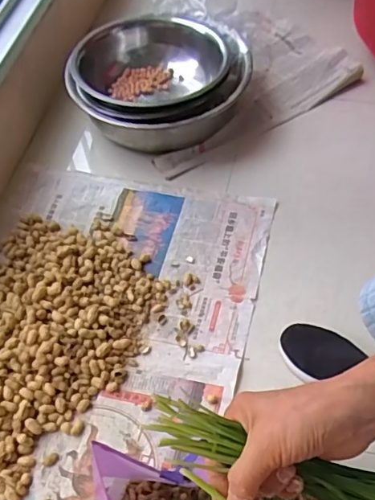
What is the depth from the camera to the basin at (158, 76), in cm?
104.8
